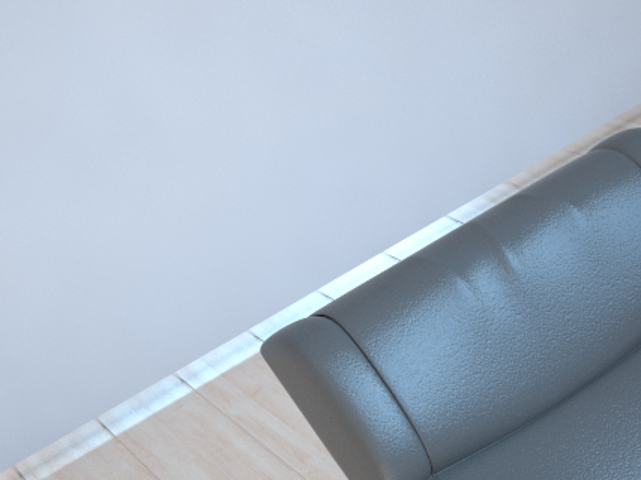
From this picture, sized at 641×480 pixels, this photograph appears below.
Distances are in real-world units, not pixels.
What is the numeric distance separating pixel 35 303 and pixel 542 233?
188cm

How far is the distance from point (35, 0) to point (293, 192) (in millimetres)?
924

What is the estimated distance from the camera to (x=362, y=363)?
1884 millimetres

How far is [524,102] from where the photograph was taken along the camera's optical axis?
4.19 m

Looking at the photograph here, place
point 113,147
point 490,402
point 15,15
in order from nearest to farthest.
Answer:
1. point 490,402
2. point 15,15
3. point 113,147

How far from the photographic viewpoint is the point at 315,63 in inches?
149

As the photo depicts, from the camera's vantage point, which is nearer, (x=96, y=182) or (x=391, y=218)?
(x=96, y=182)

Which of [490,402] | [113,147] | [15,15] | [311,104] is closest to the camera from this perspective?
[490,402]

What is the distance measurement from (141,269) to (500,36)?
1.32 m

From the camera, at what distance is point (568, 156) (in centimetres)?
435

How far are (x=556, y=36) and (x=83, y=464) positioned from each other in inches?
76.4

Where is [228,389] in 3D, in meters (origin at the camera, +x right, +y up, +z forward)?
(-0.25, -0.41, 3.72)

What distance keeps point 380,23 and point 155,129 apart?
745 millimetres

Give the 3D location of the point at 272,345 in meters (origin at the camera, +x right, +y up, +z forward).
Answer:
(-0.07, -0.15, 1.95)

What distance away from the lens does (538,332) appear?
198cm

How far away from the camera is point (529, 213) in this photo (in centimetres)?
204

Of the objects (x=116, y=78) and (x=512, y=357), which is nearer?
(x=512, y=357)

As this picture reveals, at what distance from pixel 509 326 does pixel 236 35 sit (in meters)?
1.87

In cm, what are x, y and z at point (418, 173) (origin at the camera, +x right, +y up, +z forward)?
(30, 20, 406)

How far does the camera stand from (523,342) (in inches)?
77.8

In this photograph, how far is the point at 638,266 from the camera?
2.05m

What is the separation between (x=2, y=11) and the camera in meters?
3.31
